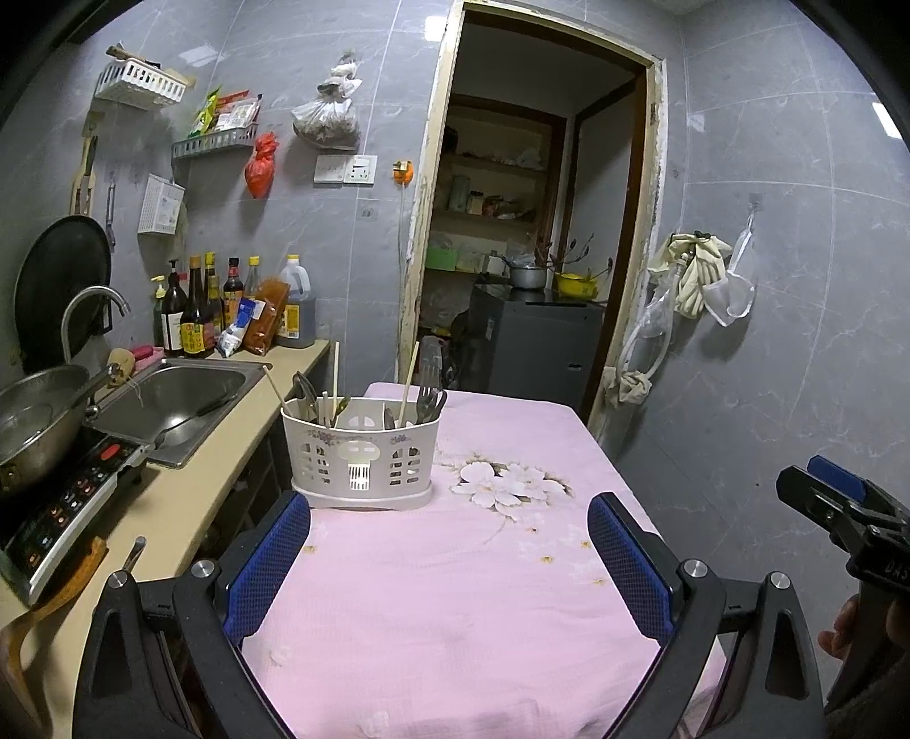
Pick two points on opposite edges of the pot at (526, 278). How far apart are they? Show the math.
Real span ~ 18.2 cm
Opposite edges: (509, 277), (546, 277)
Span in the image = 546 - 509 = 37 px
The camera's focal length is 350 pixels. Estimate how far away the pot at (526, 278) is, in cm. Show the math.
Distance = focal length * real span / span in the image = 350 * 18.2 / 37 = 172.2 cm
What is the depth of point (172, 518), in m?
0.31
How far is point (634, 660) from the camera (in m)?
0.24
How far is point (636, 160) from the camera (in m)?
0.88
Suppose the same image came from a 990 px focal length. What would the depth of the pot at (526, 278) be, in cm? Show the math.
Distance = focal length * real span / span in the image = 990 * 18.2 / 37 = 487.0 cm
